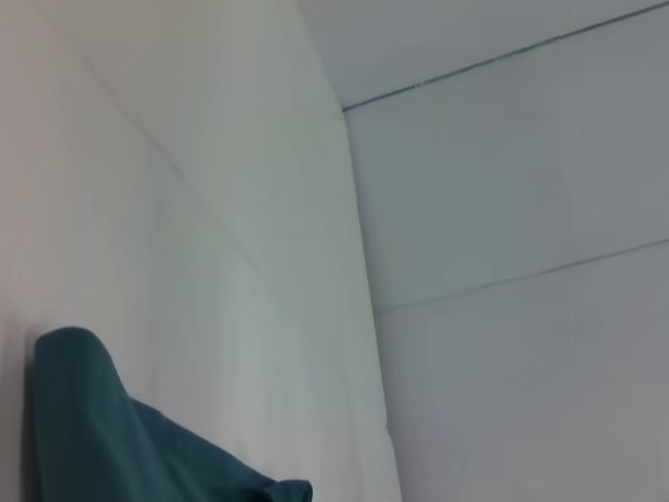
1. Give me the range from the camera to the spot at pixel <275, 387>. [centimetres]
59.9 centimetres
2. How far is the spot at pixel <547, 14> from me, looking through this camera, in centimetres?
118.6 centimetres
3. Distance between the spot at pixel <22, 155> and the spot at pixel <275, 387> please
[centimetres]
31.0 centimetres
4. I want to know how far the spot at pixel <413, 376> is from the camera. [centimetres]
104.9 centimetres
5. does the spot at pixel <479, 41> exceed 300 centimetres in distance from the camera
No
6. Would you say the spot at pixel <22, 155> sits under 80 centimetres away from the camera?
Yes
